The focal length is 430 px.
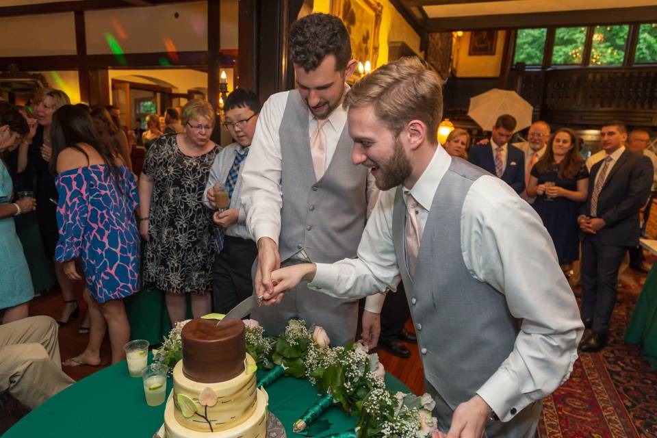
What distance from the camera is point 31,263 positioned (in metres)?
3.99

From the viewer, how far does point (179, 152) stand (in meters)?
2.84

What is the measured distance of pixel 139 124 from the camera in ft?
40.1

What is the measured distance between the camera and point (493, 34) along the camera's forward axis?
12.0 meters

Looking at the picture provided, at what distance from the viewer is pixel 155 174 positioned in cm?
287

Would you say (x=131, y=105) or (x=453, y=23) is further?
(x=131, y=105)

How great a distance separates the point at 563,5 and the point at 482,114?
1839mm

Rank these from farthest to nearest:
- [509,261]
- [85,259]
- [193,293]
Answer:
[193,293] → [85,259] → [509,261]

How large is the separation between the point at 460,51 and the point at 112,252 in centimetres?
1218

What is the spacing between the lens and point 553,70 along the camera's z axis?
11422 mm

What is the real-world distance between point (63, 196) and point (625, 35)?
1319 cm

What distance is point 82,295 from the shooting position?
440 cm

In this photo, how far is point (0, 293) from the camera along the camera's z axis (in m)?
2.60

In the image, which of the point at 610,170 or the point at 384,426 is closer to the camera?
the point at 384,426

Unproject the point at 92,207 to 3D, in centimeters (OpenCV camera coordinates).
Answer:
(-141, -7, 255)

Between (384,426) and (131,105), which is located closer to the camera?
(384,426)

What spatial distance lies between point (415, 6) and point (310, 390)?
227 inches

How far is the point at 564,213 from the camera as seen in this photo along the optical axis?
441 centimetres

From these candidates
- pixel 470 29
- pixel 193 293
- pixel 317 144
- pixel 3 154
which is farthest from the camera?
pixel 470 29

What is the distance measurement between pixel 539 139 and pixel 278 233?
4.86 meters

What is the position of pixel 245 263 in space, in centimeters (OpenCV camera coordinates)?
(-50, 27, 259)

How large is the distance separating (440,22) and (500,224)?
22.4ft

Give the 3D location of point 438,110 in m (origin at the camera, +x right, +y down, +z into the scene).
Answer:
(0.30, -0.30, 1.19)
